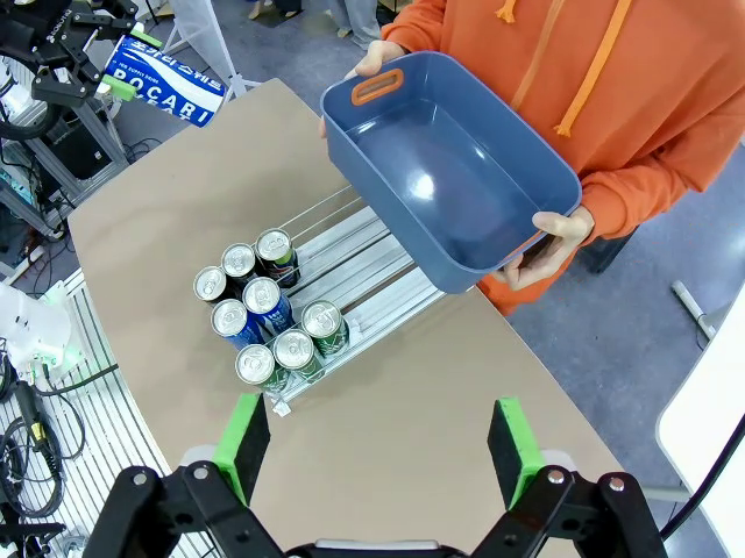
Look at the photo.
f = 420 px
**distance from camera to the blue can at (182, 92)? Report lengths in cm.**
Approx. 35.2 centimeters.

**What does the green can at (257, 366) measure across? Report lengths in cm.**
Approx. 4.9 centimeters.

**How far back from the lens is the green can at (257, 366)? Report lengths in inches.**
Approx. 20.1 inches.

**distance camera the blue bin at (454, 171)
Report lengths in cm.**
Approx. 52.5 centimeters.

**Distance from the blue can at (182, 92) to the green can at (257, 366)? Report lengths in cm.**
Approx. 33.5 centimeters.

